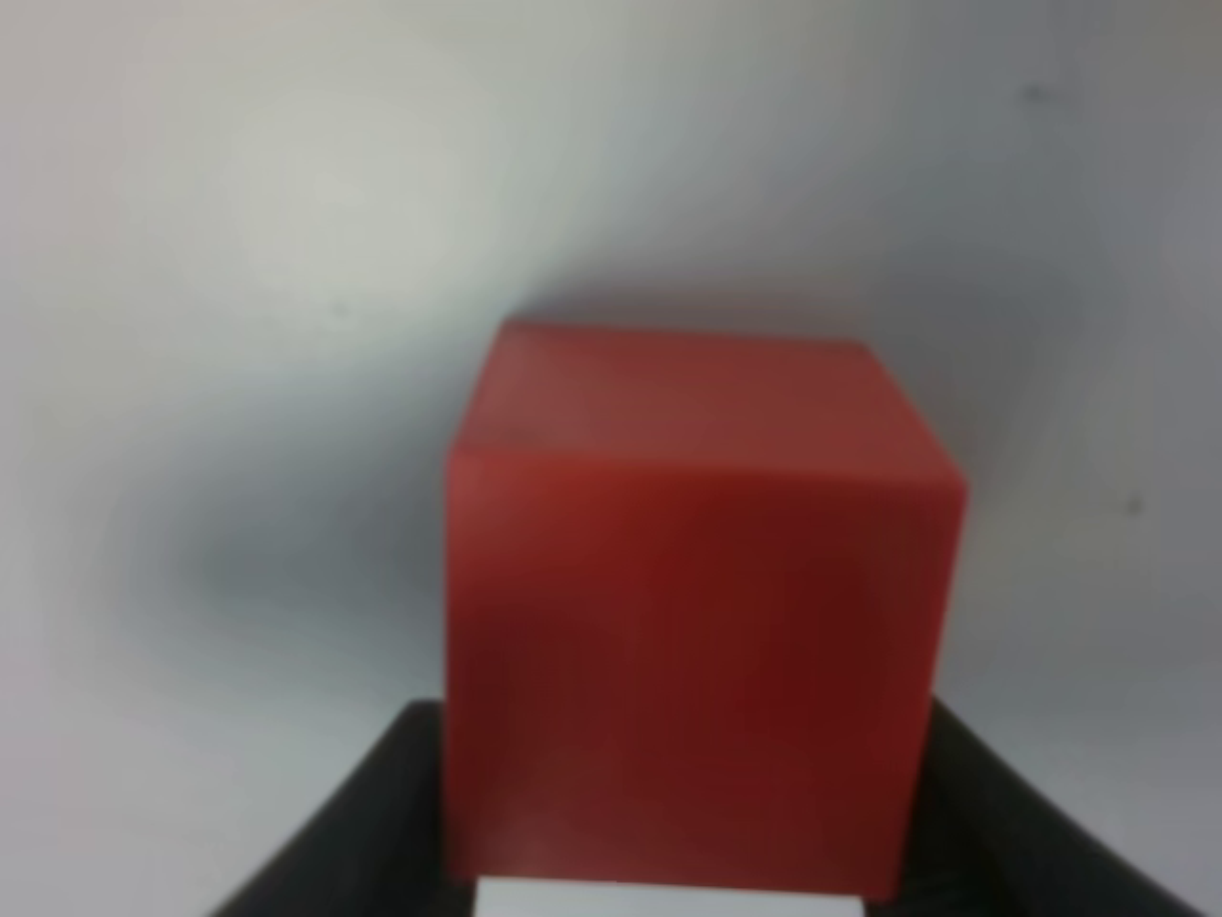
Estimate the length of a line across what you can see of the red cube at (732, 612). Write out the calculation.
Real size ~ 4.0 cm
Edges: (448, 597), (941, 624)
Apparent size = sqrt((941 - 448)**2 + (624 - 597)**2) = 494 px
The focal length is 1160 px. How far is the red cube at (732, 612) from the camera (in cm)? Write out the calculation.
Distance from the camera = focal length * real size / apparent size = 1160 * 4.0 / 494 = 9.4 cm
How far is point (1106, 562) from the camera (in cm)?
13.0
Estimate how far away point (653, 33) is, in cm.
11.2
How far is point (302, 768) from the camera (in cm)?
11.0
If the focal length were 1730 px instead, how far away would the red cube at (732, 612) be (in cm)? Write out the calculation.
Distance from the camera = focal length * real size / apparent size = 1730 * 4.0 / 494 = 14.0 cm
